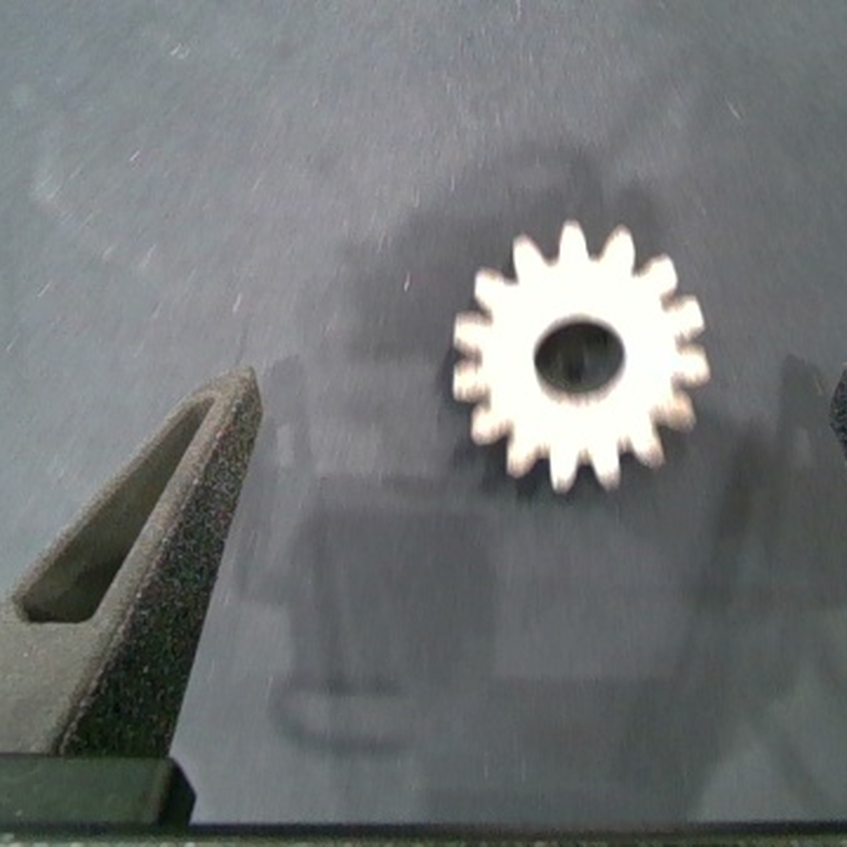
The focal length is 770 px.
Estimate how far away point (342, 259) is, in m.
0.151
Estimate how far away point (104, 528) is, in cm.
8.9
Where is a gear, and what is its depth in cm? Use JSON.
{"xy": [577, 365], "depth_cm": 14.8}
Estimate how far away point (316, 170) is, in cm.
14.7
